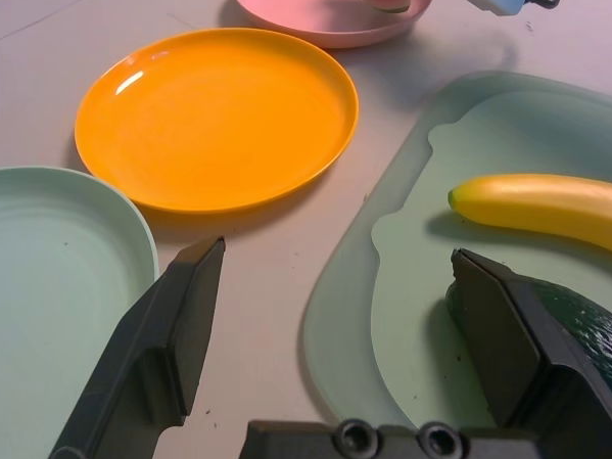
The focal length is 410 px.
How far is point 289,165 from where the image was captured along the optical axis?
0.887 ft

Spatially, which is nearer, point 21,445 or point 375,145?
point 21,445

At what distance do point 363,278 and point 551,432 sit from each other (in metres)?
0.143

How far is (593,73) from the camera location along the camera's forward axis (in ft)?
1.103

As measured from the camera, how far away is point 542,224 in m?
0.221

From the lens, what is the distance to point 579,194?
0.690ft

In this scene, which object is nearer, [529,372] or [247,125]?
[529,372]

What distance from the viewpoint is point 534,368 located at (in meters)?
0.080

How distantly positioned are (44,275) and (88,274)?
0.082ft

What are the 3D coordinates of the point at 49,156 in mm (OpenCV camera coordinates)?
(-187, -53, 291)

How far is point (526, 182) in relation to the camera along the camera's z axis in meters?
0.218

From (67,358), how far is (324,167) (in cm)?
17.2

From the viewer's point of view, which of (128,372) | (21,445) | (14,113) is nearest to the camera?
(128,372)

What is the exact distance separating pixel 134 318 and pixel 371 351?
0.138 metres

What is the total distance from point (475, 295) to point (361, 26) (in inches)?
13.66

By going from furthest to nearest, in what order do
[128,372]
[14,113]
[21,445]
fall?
[14,113] > [21,445] > [128,372]

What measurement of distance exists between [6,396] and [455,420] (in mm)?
203

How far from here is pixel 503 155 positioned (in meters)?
0.276

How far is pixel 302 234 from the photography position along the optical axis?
24.4 centimetres

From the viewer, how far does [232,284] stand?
0.738ft

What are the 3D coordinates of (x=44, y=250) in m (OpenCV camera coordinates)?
(-0.153, 0.013, 0.233)

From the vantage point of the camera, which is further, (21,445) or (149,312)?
(21,445)

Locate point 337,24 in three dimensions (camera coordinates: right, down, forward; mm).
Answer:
(30, -198, 388)
